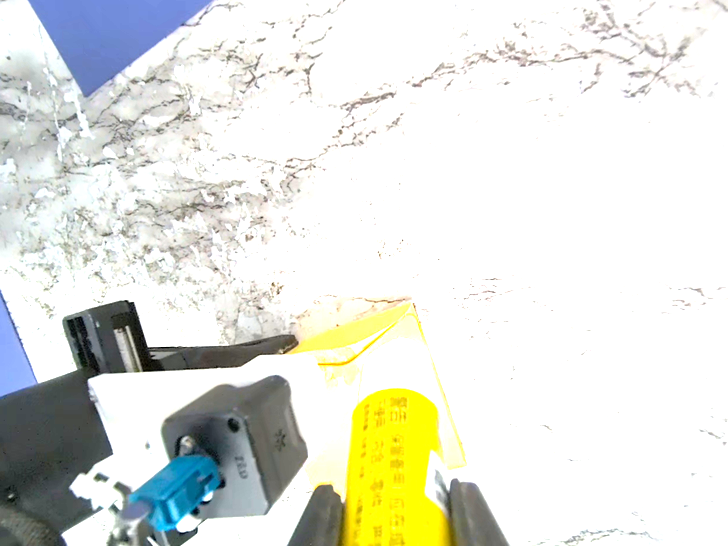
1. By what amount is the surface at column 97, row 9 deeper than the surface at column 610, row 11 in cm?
about 3.8 centimetres
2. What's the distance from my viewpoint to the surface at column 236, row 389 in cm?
about 11.9 centimetres
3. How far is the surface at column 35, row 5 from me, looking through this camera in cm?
about 24.3 centimetres
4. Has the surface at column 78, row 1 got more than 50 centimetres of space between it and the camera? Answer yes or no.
no
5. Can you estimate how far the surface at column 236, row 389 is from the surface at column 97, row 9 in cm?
about 23.8 centimetres
